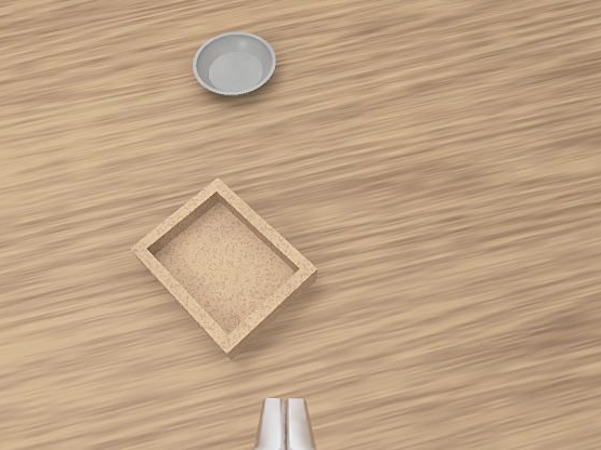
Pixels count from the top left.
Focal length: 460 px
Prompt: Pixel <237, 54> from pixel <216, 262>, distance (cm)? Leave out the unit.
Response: 19.2

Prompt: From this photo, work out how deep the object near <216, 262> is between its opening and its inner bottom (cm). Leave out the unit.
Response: 1.4

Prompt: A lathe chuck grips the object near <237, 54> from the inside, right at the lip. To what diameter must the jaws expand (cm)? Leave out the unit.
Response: 6.2

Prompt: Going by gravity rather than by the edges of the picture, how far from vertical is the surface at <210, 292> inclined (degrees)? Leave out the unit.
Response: 90

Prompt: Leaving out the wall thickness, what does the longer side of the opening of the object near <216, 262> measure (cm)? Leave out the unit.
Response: 8.0

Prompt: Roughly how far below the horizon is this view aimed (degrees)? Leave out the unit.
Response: 63

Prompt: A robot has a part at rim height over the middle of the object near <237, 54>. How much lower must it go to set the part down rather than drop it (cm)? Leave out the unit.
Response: 1.0

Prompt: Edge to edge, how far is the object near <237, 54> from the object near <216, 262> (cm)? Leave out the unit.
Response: 8.1

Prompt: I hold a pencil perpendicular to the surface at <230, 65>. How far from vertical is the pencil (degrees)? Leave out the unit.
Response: 0

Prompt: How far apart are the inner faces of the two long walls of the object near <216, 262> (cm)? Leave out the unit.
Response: 6.1

